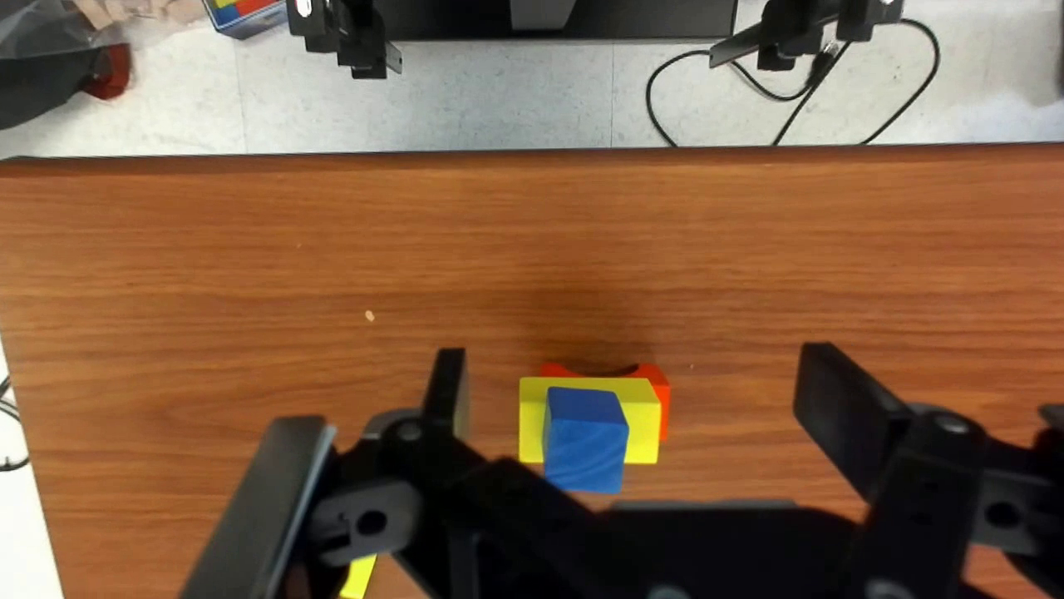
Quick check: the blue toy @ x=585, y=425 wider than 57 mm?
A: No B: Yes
A
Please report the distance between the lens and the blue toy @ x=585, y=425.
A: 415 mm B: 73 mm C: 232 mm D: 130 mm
C
